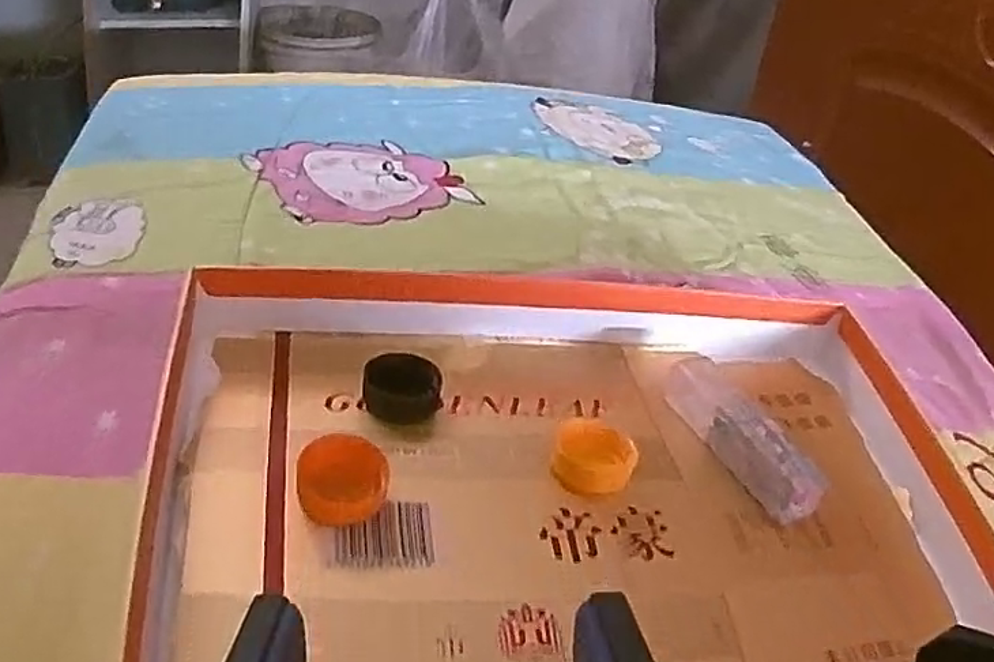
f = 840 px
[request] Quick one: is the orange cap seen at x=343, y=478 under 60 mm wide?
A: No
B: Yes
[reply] B
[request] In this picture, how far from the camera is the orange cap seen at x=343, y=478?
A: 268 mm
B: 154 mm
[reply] A
